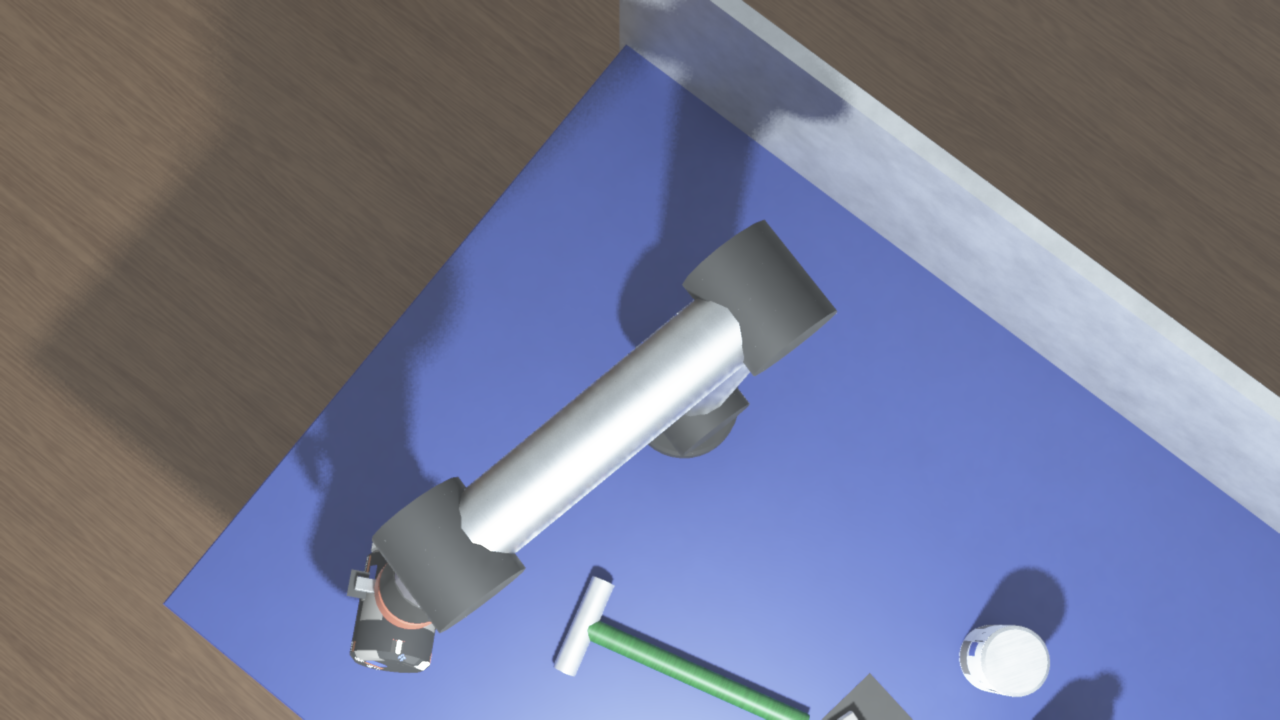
1. How far back from the lens is the can at (1005, 659)? (in metres) Tell me briefly.
The z-distance from the camera to the can at (1005, 659) is 1.58 m.
2. Of point (301, 366) and the hammer at (658, 659), which one is farther from the camera? Tell me briefly.
Comparing the hammer at (658, 659) with point (301, 366), the object at greater depth is point (301, 366).
3. Of point (690, 330) and point (1134, 446), is the latter farther from the camera?
yes
4. What depth does the camera see point (588, 597) at? (in metres) Tell me briefly.
Seen from the camera, point (588, 597) lies at a depth of 1.67 m.
5. What's the z-distance of point (1164, 382) from the camera? (in metres) Tell me briefly.
The z-distance from the camera to point (1164, 382) is 1.56 m.
